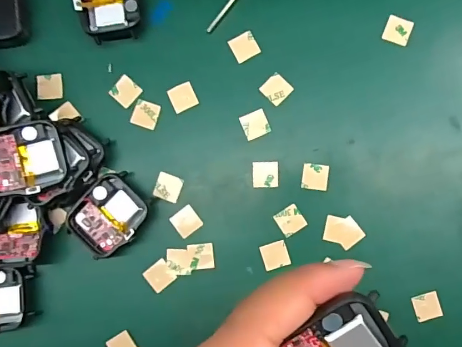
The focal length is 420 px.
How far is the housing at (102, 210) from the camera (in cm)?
24.9
